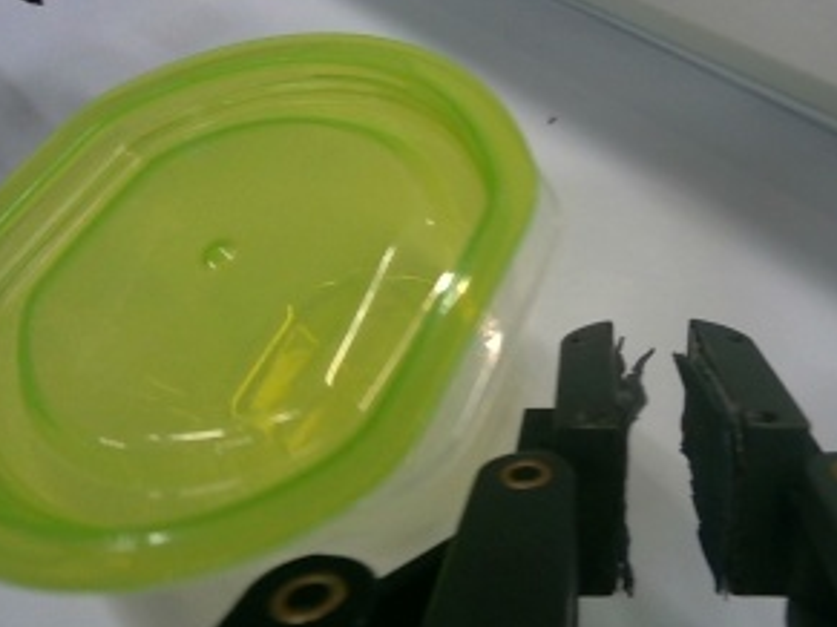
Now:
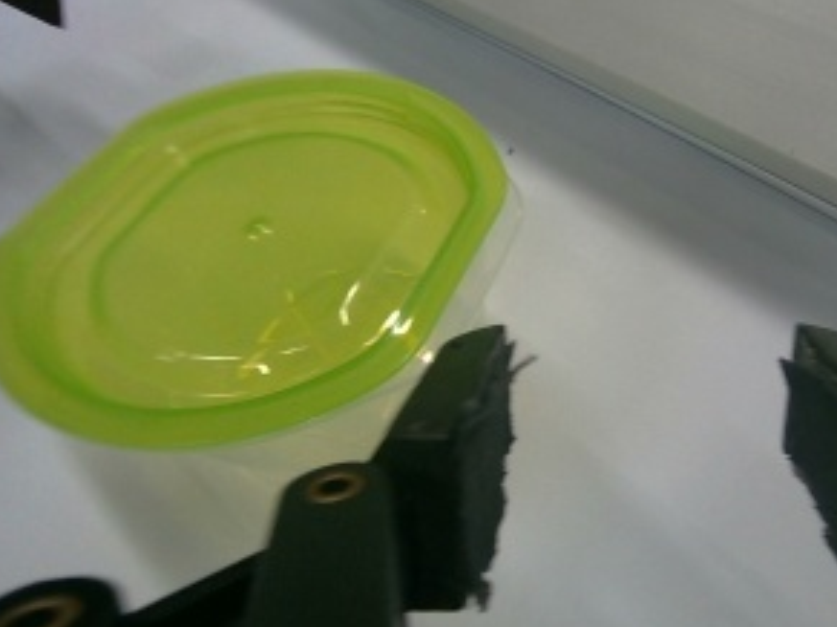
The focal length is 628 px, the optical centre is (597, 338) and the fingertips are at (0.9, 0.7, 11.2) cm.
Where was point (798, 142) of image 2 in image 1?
out of view
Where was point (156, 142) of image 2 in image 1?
[104, 139]
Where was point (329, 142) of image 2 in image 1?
[313, 129]
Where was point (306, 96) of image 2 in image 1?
[284, 72]
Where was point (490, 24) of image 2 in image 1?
out of view
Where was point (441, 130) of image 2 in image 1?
[449, 108]
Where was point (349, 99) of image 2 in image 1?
[336, 71]
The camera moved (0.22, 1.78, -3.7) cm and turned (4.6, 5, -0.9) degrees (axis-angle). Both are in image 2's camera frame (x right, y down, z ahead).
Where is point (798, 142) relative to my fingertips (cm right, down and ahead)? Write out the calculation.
In image 1: out of view, so can't triangulate
Estimated depth ≈ 20.4 cm
Right of the camera = (x - centre x) × depth / focal length = (798 - 597) × 20.4 / 628 = 6.5 cm
Down from the camera = (y - centre y) × depth / focal length = (142 - 338) × 20.4 / 628 = -6.4 cm
From the fingertips = (right, down, depth) - fingertips = (6.5, -6.4, 20.4) - (0.9, 0.7, 11.2) = (5.6, -7.1, 9.2) cm
Between the fingers? no
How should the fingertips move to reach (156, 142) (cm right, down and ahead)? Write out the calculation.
In image 1: (104, 139)
Lens distortion: small
With the camera's turn undone = (104, 139) rotated by (-4.6, -5, 0.9) degrees = (25, 172)
Shift in x = 25 - 156 = -131 px
Pixels from centre = 25 - 597 = -572 px
Depth = (focal length × move right - pixels from centre × move ahead) / shift = (628 × 0.22 - (-572) × (-3.7)) / (-131) = (138.16 - 2116.4) / (-131) = -1978.24 / (-131) = 15.1 cm
Right of the camera = (x - centre x) × depth / focal length = (156 - 597) × 15.1 / 628 = -10.6 cm
Down from the camera = (y - centre y) × depth / focal length = (142 - 338) × 15.1 / 628 = -4.7 cm
From the fingertips = (right, down, depth) - fingertips = (-10.6, -4.7, 15.1) - (0.9, 0.7, 11.2) = (-11.5, -5.4, 3.9) cm
Between the fingers? no
